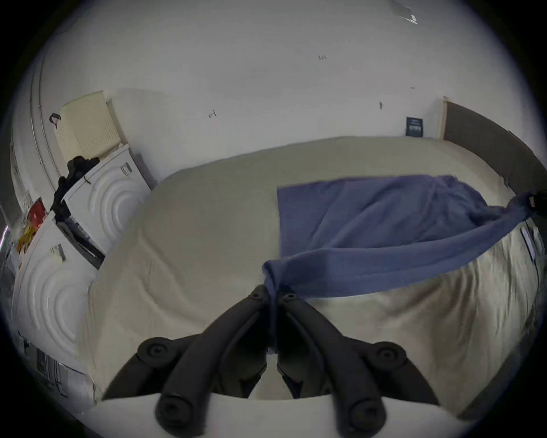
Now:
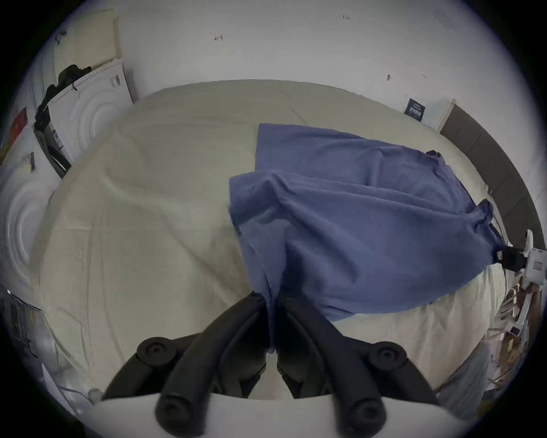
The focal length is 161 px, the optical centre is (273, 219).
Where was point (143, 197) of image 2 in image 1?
[190, 329]
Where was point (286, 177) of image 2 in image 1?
hidden
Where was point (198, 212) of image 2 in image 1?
hidden
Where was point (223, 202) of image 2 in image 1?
hidden
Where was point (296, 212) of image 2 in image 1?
hidden
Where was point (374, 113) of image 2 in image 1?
[379, 160]
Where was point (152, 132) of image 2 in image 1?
[176, 247]
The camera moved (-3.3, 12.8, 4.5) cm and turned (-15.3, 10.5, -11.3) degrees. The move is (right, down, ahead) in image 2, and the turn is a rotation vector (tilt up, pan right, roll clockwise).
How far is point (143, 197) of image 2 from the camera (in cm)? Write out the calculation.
In image 1: (190, 329)
Lens distortion: too large to triangulate
Depth by eye ≈ 17.5 cm
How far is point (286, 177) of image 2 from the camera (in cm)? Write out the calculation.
In image 1: hidden, so can't triangulate
Depth by eye ≈ 19.0 cm
